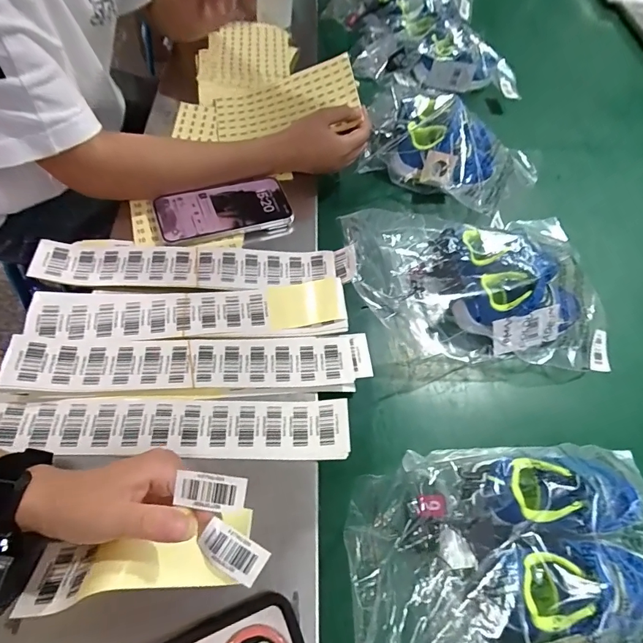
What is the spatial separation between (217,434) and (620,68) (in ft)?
3.872

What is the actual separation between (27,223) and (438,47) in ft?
2.569

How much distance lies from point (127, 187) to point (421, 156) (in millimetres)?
386

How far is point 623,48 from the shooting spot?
942 millimetres

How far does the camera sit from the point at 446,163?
566 millimetres

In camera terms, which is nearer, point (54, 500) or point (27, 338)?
point (54, 500)

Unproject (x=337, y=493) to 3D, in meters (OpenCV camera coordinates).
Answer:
(0.016, 0.165, 0.383)

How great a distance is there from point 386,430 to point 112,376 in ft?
0.912

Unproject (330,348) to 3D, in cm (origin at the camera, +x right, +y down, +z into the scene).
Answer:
(1.0, 2.9, 42.2)

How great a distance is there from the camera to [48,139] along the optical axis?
395mm

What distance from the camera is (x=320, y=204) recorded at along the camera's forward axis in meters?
0.569

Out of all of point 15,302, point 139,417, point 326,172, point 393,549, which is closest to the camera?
point 393,549

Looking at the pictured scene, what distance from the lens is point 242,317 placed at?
0.431 metres

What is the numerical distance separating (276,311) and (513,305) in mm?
269

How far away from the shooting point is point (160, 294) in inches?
17.02

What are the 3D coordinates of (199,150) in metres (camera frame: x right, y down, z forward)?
(-0.146, -0.206, 0.483)

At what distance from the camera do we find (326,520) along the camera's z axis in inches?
14.80

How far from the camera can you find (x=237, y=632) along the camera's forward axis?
0.963 ft

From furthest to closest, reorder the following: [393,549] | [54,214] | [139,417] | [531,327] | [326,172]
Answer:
1. [54,214]
2. [326,172]
3. [531,327]
4. [139,417]
5. [393,549]

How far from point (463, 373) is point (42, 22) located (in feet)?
1.829

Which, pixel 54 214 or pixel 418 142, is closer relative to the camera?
pixel 418 142

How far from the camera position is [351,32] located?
0.792m

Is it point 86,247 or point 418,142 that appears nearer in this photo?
point 86,247
